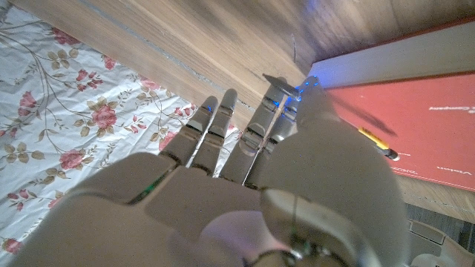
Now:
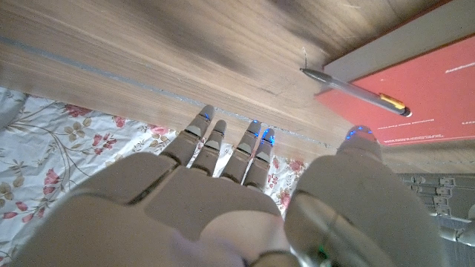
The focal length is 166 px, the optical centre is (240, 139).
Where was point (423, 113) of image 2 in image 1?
[400, 145]
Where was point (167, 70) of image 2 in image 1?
[149, 17]
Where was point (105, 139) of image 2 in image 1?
[91, 77]
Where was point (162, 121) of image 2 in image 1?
[154, 76]
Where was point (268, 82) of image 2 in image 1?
[255, 64]
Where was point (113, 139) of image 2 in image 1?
[99, 79]
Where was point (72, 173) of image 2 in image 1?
[50, 102]
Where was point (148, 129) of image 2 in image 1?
[138, 79]
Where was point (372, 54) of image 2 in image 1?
[360, 64]
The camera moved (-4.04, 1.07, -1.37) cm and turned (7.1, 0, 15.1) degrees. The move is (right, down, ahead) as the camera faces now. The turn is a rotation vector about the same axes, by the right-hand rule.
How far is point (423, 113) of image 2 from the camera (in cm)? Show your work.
Same point in image 1: (400, 145)
Lens distortion: small
With the camera's turn undone = (400, 145) rotated by (-7.1, 0, -15.1) degrees = (398, 124)
Shift in x = 398 − 423 = -25 px
Pixels from centre = 398 − 240 = 158 px
Depth = (focal length × move right − pixels from centre × move ahead) / shift = (166 × (-4.04) − 158 × (-1.37)) / (-25) = (-670.64 − (-216.46)) / (-25) = -454.18 / (-25) = 18.2 cm
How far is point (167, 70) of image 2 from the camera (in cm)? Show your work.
Same point in image 1: (149, 17)
Lens distortion: small, but non-square pixels can throw off triangulation
Estimated depth ≈ 23.7 cm
